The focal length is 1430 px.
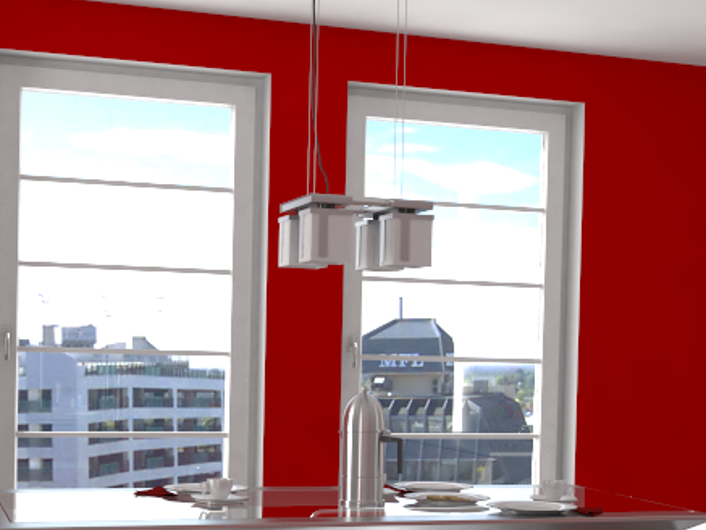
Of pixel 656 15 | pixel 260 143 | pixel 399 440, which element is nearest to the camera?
pixel 399 440

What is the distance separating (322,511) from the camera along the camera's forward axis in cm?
326

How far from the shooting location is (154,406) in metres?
5.40

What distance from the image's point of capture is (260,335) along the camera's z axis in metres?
5.49

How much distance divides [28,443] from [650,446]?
249cm

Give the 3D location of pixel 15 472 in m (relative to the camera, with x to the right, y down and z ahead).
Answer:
(-1.22, 0.76, 5.24)

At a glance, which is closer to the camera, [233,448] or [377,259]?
[377,259]

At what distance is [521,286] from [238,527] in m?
3.04

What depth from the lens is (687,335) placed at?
234 inches

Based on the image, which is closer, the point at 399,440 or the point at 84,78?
the point at 399,440

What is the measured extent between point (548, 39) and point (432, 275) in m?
1.02

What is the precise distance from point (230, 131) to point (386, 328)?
0.97m

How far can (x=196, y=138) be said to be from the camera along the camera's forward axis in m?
5.50

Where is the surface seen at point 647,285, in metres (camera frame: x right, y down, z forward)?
(1.22, 0.08, 5.89)

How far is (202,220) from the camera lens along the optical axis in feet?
18.0

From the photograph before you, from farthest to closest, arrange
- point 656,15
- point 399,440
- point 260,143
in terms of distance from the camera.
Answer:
point 260,143 > point 656,15 > point 399,440

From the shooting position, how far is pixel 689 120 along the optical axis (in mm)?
5985

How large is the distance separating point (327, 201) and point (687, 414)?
3.05m

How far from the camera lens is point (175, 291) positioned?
5.45 m

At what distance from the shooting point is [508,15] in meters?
5.27

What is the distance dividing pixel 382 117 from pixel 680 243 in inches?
53.7

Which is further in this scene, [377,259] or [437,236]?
[437,236]

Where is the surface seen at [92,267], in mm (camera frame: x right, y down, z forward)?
(-954, 14, 5361)
